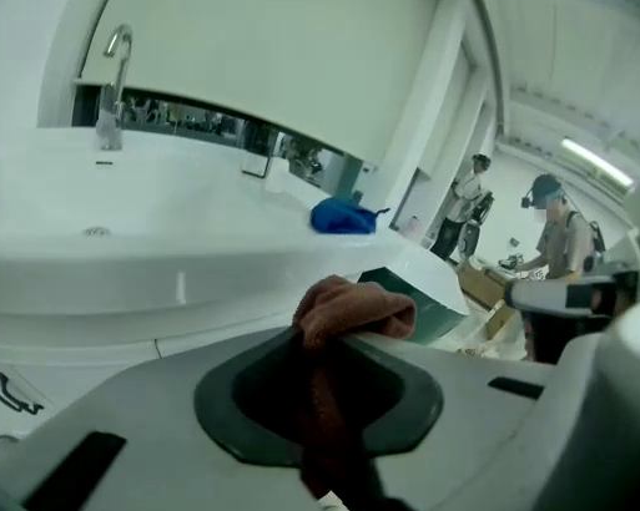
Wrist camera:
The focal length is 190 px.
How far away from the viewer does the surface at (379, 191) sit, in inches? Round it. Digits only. 49
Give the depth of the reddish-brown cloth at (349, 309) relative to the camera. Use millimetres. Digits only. 101
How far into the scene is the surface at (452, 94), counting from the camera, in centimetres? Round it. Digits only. 126
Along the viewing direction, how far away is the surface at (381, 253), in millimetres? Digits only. 258
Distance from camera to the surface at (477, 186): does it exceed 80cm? yes
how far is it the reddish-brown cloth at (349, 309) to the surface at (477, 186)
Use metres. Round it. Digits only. 2.70
